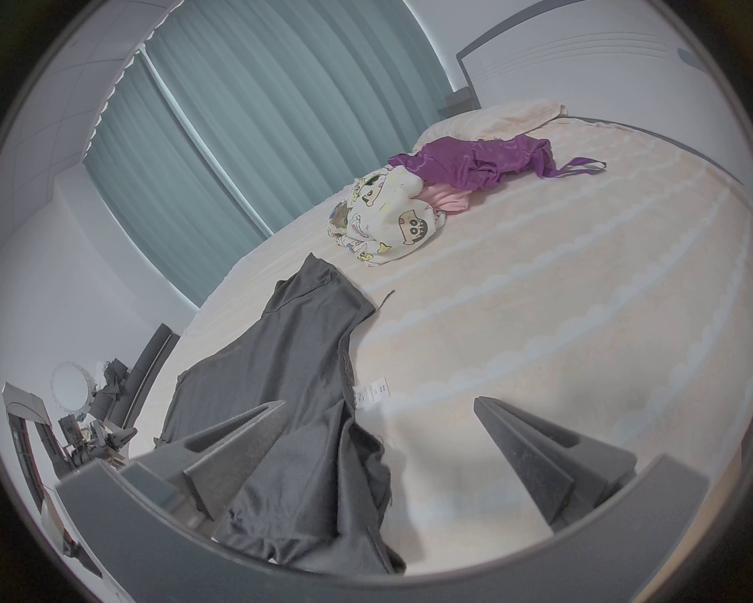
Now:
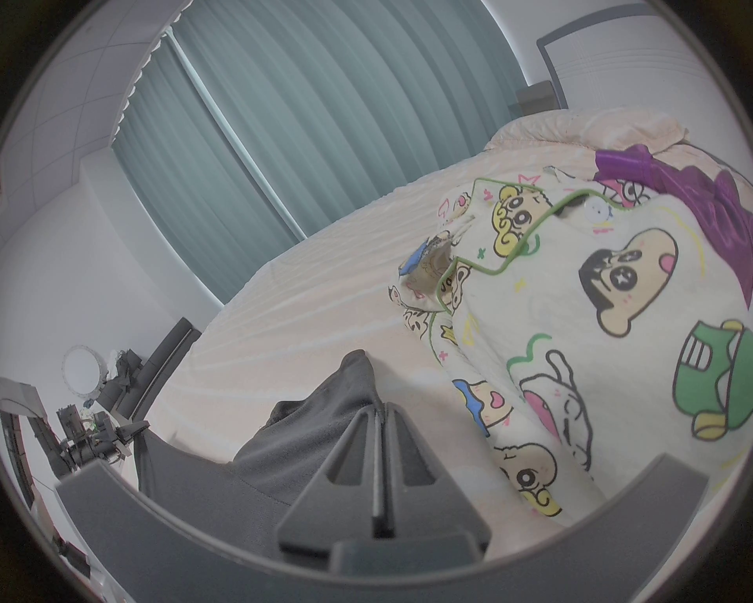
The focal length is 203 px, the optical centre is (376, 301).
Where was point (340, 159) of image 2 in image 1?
[299, 164]
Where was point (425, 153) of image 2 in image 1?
[368, 155]
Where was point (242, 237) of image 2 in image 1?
[214, 239]
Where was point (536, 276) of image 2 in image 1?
[358, 202]
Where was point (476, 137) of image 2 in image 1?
[410, 139]
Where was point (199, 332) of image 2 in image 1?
[178, 336]
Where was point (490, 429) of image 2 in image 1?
[354, 250]
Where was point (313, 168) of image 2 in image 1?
[276, 173]
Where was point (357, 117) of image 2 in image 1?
[311, 129]
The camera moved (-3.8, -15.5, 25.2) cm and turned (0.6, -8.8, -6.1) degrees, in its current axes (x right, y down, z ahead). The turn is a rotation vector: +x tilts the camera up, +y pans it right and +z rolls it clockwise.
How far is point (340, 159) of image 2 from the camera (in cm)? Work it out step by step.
Same point in image 1: (299, 164)
Lens distortion: too large to triangulate
Depth by eye: about 110.3 cm
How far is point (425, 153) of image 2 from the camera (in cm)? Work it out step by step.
Same point in image 1: (368, 155)
Lens distortion: too large to triangulate
Depth by eye: about 103.6 cm
